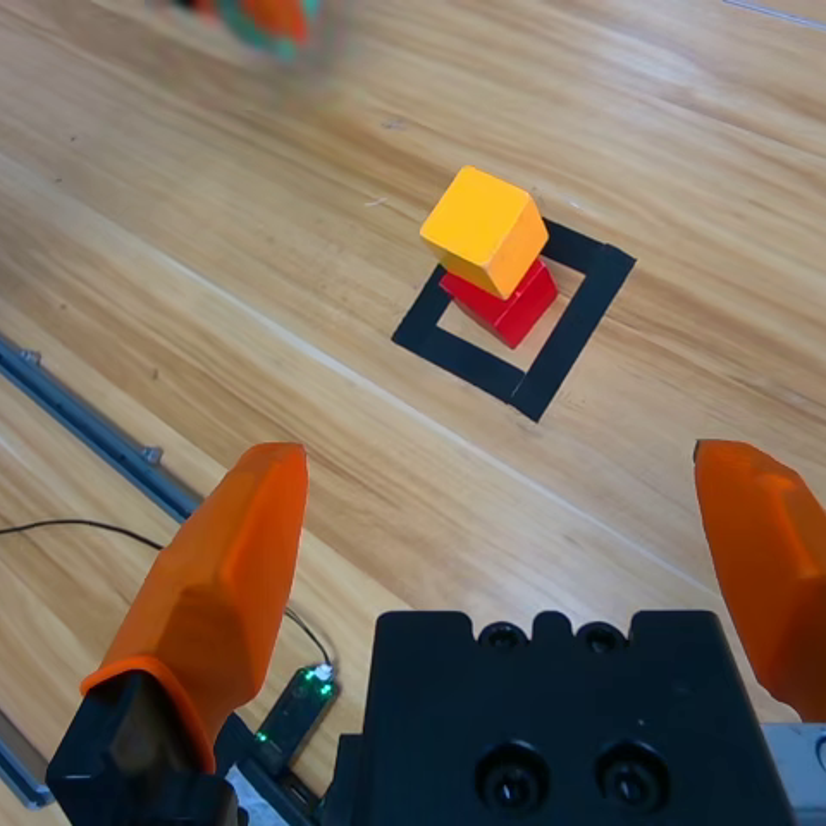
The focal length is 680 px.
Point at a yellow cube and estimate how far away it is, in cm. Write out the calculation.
Position in the image: (482, 228)
Edge pixels: (441, 199), (532, 261)
Size in pixels = sqrt((532 - 441)^2 + (261 - 199)^2) = 110 px
True size ≈ 5.1 cm
Distance from the camera = focal length * true size / size in pixels = 680 * 5.1 / 110 = 31.5 cm
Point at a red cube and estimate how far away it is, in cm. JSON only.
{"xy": [503, 303], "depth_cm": 33.3}
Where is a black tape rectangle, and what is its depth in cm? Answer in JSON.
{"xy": [573, 327], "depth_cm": 36.2}
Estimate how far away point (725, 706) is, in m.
0.072
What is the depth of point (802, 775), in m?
0.071
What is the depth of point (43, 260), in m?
0.489
